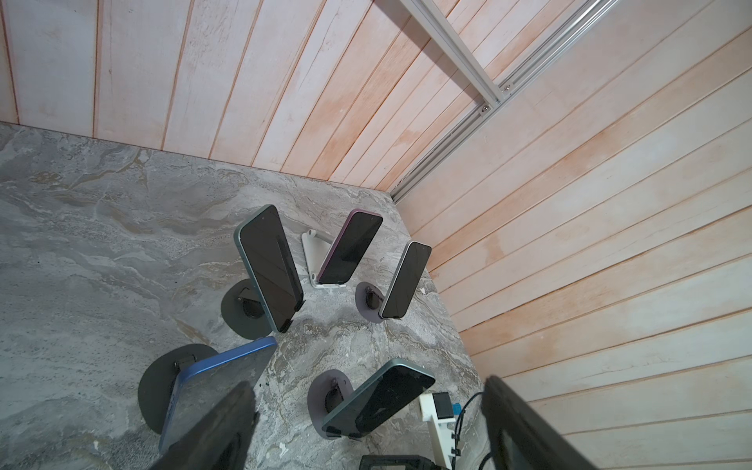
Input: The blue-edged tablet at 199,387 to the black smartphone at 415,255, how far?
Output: 37.1 cm
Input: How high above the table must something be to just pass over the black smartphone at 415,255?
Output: It reaches 15.2 cm.
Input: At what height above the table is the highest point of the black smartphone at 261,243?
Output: Its top is 13.9 cm up.
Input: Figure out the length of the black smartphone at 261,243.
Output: It comes to about 15.2 cm.
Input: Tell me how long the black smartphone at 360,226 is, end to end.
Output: Looks like 14.5 cm.
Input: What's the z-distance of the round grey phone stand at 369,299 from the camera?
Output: The depth is 55.1 cm.
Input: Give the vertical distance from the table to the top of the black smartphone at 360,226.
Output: Its top is 14.4 cm up.
